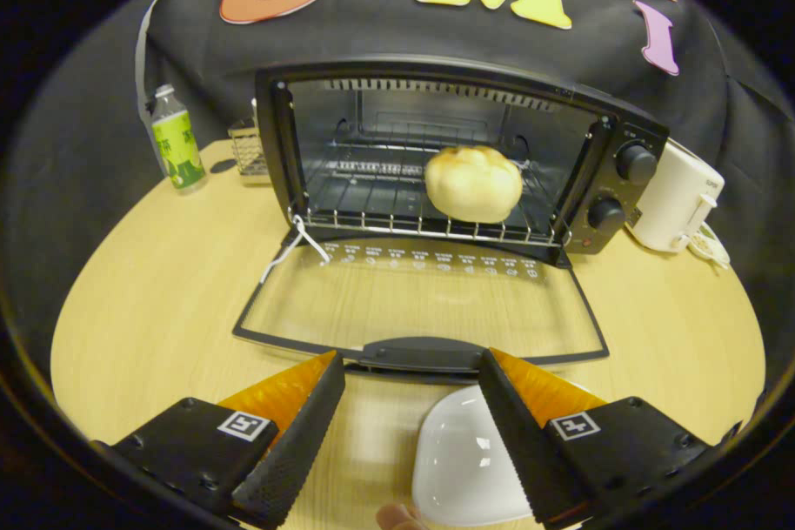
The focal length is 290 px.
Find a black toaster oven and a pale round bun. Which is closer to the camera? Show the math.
Black toaster oven: at (616, 133), depth: about 15.5 cm
Pale round bun: at (473, 183), depth: about 18.3 cm
Compare the depths: 15.5 < 18.3
Answer: black toaster oven
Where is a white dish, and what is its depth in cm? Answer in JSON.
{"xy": [464, 459], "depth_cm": 13.2}
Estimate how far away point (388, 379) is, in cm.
18.1
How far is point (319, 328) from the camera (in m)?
0.210
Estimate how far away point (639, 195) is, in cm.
19.3
